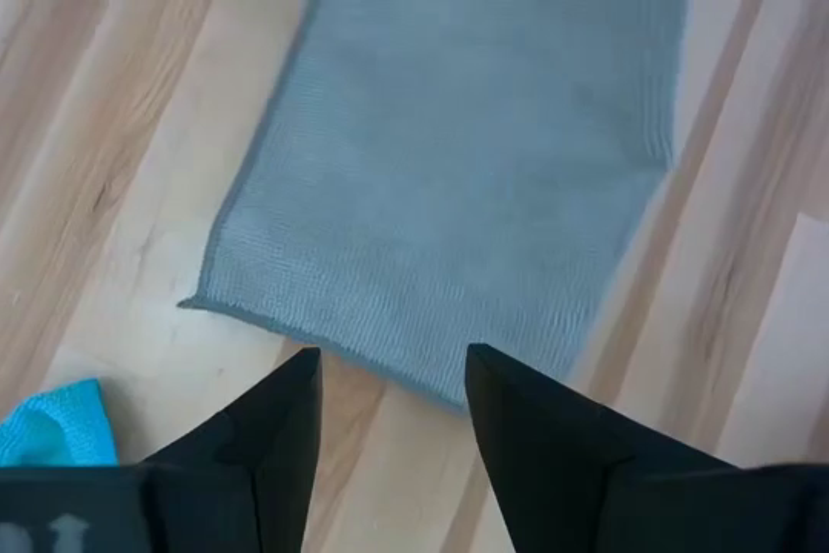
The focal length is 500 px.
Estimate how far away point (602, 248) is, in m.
0.20
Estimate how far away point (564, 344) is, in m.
0.20
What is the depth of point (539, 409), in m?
0.07
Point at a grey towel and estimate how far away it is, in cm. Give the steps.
Pixel: (458, 160)
Edge pixels: (275, 94), (635, 227)
Apparent size = √((635 − 275)² + (227 − 94)²) = 384 px
Real size ≈ 16.1 cm
Depth = focal length × real size / apparent size = 500 × 16.1 / 384 = 21.0 cm
